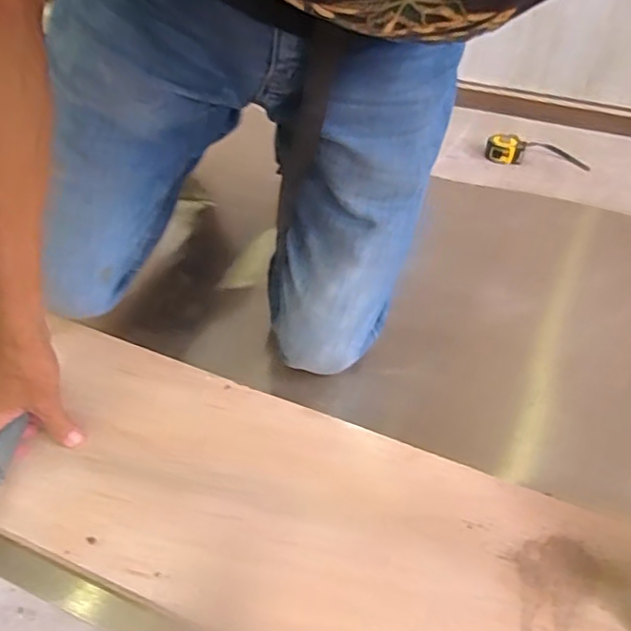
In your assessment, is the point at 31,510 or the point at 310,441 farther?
the point at 310,441

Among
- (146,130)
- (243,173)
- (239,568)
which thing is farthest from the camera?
(243,173)

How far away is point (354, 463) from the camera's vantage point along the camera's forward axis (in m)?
0.55

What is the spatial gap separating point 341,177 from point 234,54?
0.13 metres

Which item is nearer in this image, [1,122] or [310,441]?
[1,122]

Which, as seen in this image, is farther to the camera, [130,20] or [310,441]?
[310,441]

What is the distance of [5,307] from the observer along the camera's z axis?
0.44 metres

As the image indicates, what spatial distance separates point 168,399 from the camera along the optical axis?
1.935 feet

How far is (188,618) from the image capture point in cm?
42.1

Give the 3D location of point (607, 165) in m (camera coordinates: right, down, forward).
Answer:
(0.596, -0.298, 1.200)

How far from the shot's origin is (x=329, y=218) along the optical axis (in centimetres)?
54.4

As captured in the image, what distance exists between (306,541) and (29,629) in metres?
0.23

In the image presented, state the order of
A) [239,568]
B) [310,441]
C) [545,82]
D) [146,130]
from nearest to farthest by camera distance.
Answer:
[239,568] → [146,130] → [310,441] → [545,82]

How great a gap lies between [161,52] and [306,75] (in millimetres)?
119

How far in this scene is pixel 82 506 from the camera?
0.48m

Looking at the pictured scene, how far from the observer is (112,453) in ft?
1.72

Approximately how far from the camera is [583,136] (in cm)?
126.6

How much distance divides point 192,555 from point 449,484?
0.813 feet

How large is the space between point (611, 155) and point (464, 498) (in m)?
0.97

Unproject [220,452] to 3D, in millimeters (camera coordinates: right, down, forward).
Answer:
(-93, 137, 539)

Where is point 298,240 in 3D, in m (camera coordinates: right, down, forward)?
(-0.017, -0.070, 0.568)

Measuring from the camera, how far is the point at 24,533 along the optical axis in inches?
17.98

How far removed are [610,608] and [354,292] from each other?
0.35 metres
